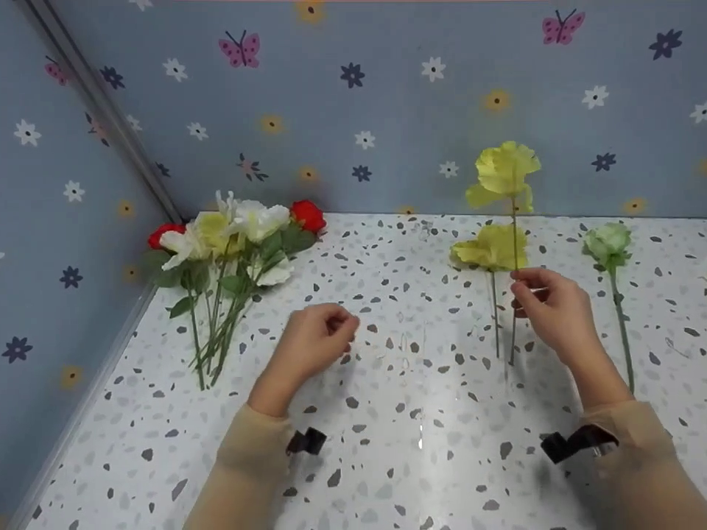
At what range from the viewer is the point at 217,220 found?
73.8 centimetres

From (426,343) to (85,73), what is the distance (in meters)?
0.70

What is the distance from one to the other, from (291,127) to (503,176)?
14.83 inches

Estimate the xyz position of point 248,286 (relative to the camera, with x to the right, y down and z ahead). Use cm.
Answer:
(-19.0, 4.0, 71.3)

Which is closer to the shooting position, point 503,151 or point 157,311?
point 503,151

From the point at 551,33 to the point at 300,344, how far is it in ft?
1.76

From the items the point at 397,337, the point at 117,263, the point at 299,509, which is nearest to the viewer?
the point at 299,509

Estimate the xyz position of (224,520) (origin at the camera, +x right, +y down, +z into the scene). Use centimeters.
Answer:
(-13.9, 27.7, 42.4)

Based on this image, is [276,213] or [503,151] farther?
[276,213]

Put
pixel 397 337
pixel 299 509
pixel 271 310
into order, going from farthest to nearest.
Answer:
pixel 271 310
pixel 397 337
pixel 299 509

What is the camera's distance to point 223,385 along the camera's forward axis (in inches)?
24.16

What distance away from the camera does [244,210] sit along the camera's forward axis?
70.3cm

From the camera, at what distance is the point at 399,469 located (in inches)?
19.92

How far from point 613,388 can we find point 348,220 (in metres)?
0.55

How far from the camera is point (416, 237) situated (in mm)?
762

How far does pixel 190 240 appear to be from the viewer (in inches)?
29.25

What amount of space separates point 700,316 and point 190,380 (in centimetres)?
81.3

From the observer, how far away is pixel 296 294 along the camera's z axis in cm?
71.2

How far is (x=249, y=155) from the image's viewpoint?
756 millimetres

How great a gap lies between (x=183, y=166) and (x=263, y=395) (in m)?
0.56

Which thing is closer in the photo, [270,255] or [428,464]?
[428,464]

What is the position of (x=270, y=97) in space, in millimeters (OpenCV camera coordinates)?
(-138, -282, 662)

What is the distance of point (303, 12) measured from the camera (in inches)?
21.83
